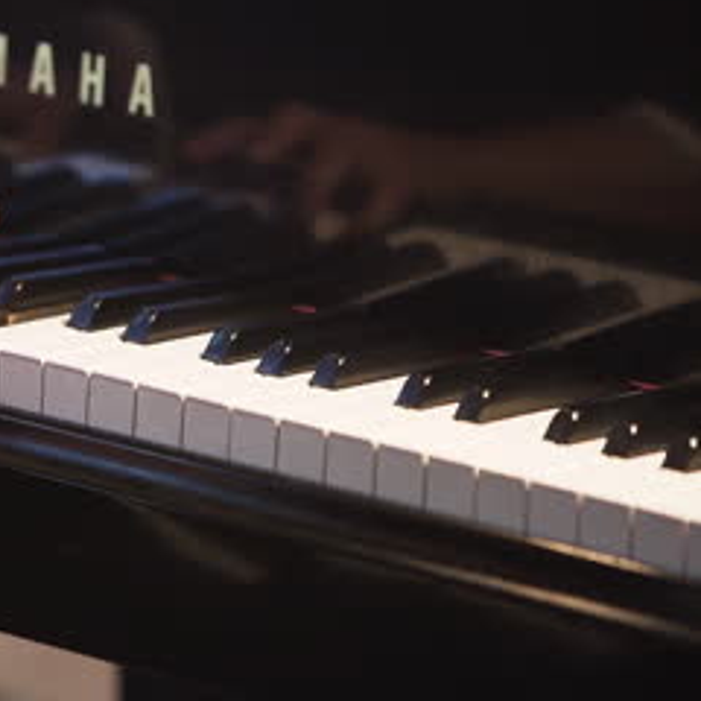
what depth is the white piano key at [86, 387] at
Answer in centimetres. No need to be exact. Just the number.
Answer: 109
How much distance separates the camera from the black piano key at [474, 334], in centimetres? No need to be exact. Just the number.
Answer: 111
Find the real distance, not the image one, between the white piano key at [86, 387] and the black piano key at [474, 334]. Answer in centimetres. No need to be exact. Just the number.
Answer: 12
how far away is the surface at [468, 576] from the camera in this shot
Answer in centimetres. No need to be exact. Just the number.
Answer: 103
What is the distance between the camera and the surface at [512, 7], in centimetres? No need to be exact. Just the number.
Answer: 111
Let me know the depth of the surface at [471, 454]. Answer in centimetres. No need to be exact. Just the number.
Answer: 102
